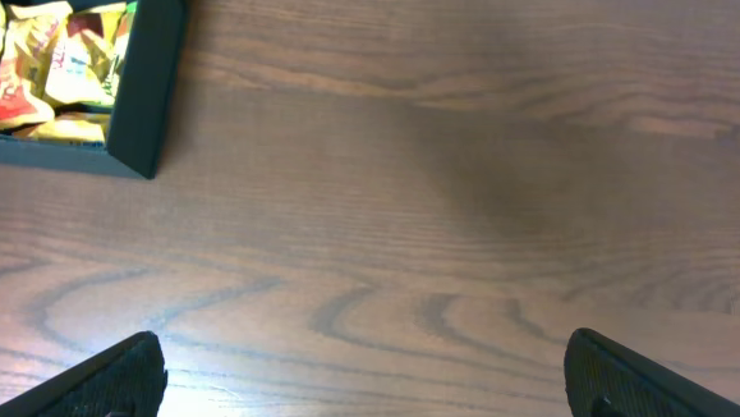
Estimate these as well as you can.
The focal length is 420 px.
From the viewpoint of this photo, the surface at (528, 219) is 40.1 centimeters away.
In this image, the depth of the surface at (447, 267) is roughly 38.1 centimeters.
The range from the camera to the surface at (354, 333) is 35.8 centimeters.
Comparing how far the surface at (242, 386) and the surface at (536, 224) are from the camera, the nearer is the surface at (242, 386).
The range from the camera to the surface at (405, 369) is 35.8 centimeters.
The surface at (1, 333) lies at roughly 32.3 centimeters from the camera.
